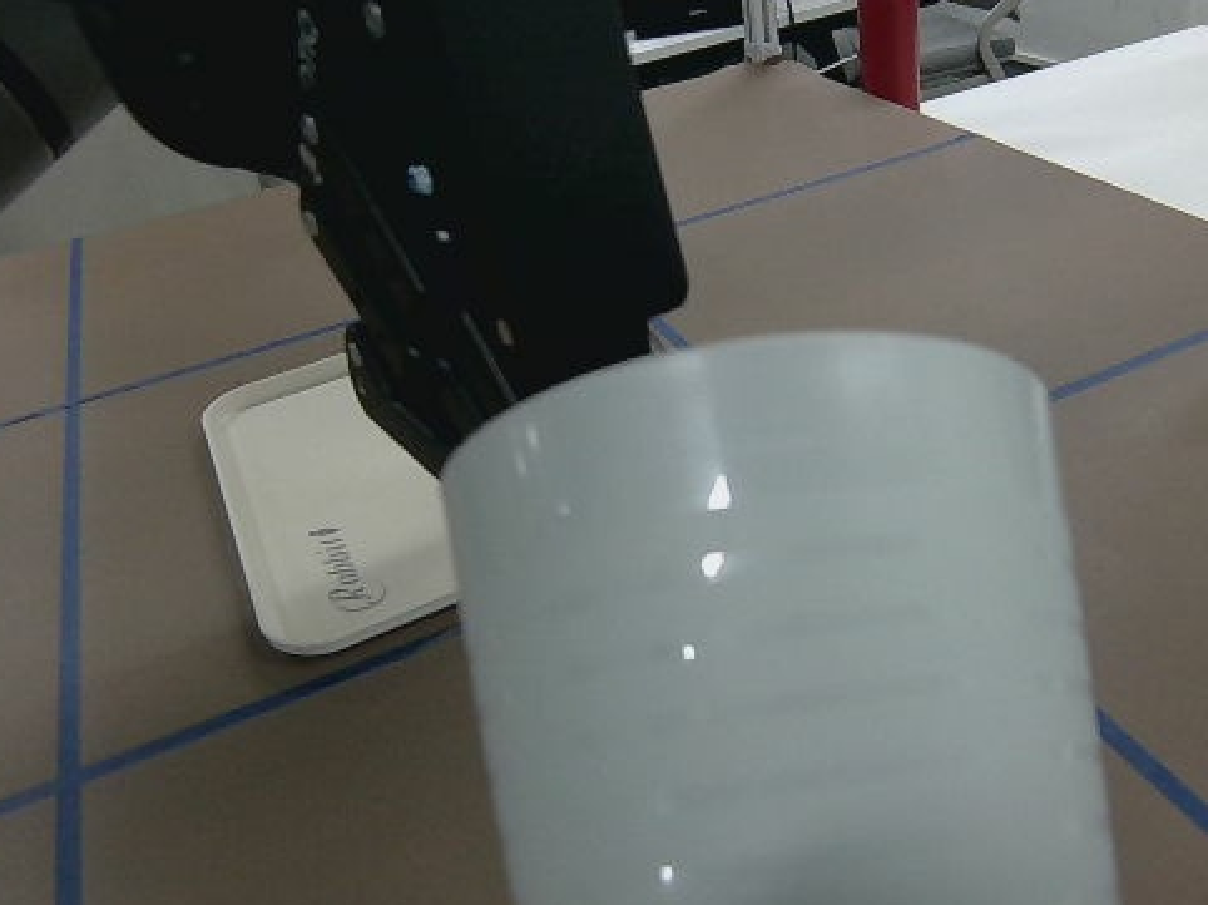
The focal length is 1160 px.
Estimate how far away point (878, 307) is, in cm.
81.7
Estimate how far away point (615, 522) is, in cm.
12.5
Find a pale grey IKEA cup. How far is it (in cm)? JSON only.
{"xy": [773, 625], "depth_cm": 12.1}
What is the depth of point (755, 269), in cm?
89.8
